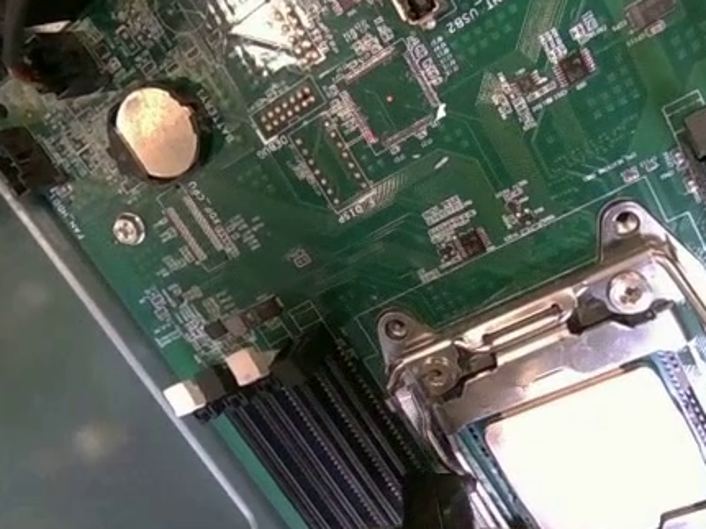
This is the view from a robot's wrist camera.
**Shifting the coin battery @ x=159, y=135 which way, left or right in the camera view, would widen the horizontal gap between it and the cpu?**
left

**To make the coin battery @ x=159, y=135 bump the cpu by a sideways shove, should the shove go rightward or leftward, as the camera sees it?**
rightward

**In a Cartesian frame with y pointing up over the image, would subtracting the y of the cpu from the y of the coin battery @ x=159, y=135 give a negative or positive number?**
positive

